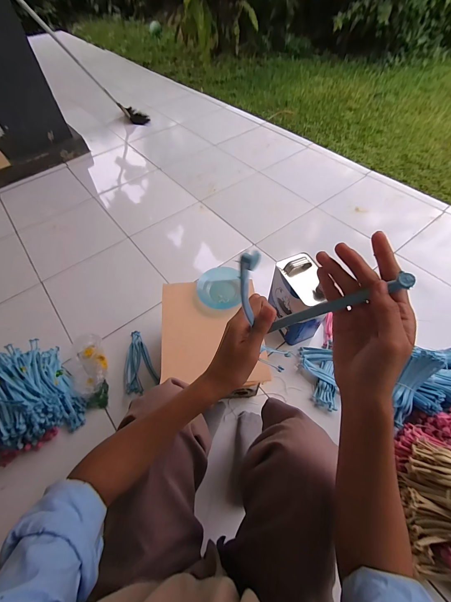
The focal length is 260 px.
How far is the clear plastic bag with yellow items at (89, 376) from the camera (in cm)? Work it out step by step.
Edges: (87, 334), (90, 409)
Physical size ≈ 23.0 cm
Size in pixels = √((90 − 87)² + (409 − 334)²) = 75 px
Depth = focal length × physical size / size in pixels = 260 × 23.0 / 75 = 79.7 cm
